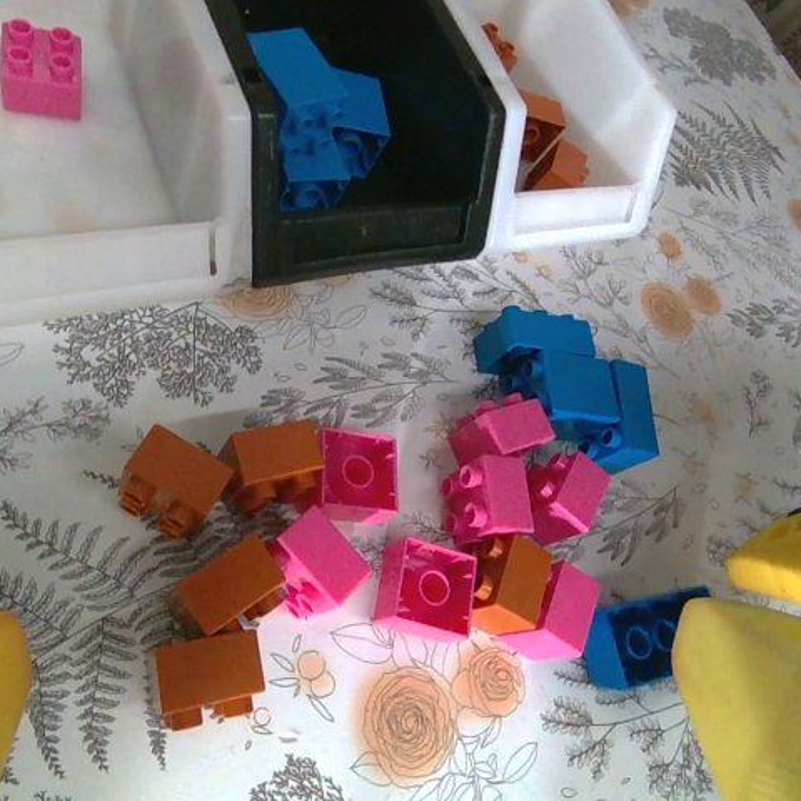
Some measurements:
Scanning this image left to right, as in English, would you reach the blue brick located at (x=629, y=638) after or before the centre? after
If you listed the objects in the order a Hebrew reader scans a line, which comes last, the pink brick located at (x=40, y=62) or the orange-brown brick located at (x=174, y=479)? the pink brick
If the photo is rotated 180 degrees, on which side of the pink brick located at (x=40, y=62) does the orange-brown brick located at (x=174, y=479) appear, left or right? left
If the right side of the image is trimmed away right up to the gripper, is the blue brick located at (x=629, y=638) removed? yes
